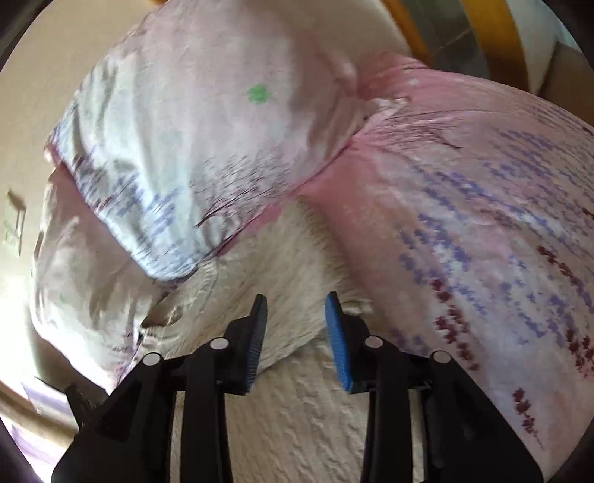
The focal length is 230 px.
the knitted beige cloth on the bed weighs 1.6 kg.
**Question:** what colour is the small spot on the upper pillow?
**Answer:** it's green.

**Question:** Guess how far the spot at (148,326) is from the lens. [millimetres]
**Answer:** About 344 mm

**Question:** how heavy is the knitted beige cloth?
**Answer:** 1.6 kg

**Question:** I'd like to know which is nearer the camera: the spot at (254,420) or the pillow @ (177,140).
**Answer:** The spot at (254,420)

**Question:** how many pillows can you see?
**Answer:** two pillows

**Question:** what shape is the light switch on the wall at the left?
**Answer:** it looks like a rectangle.

